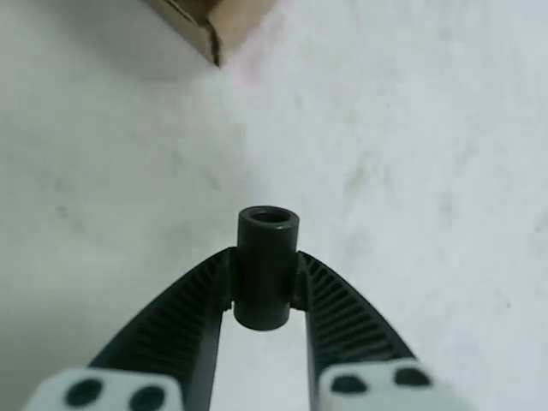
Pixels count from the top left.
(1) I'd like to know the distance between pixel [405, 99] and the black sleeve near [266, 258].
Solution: 11.6 cm
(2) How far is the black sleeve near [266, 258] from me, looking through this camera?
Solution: 12.4 cm
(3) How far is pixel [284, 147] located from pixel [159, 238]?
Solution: 7.2 cm
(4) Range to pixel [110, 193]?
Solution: 17.3 cm
